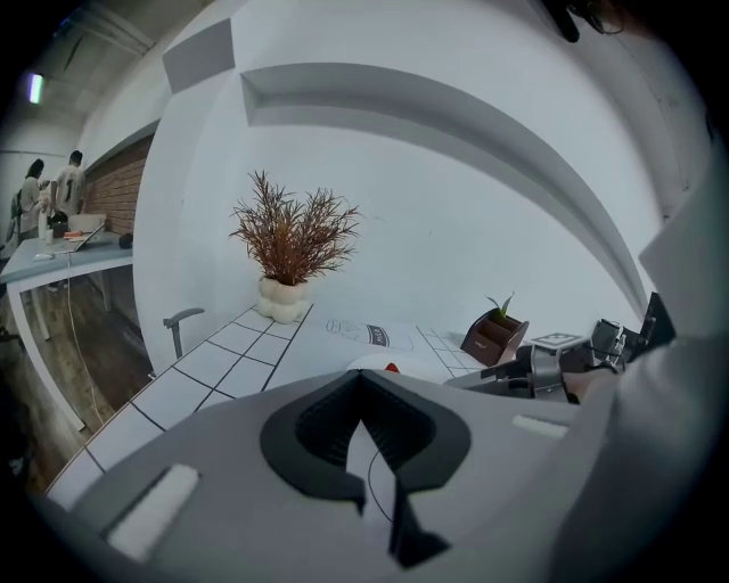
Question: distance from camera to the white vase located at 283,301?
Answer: The camera is separated from the white vase located at 283,301 by 29.2 cm.

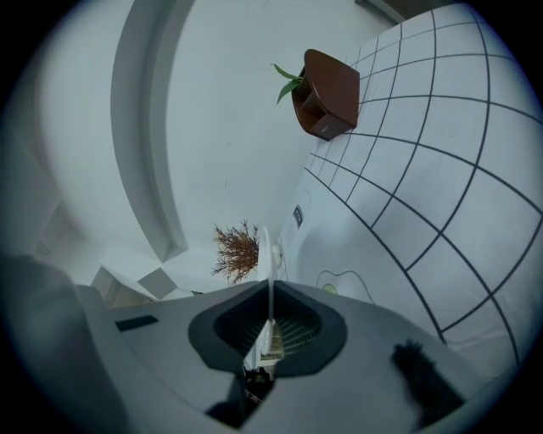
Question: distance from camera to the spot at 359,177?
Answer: The camera is separated from the spot at 359,177 by 17.0 cm.

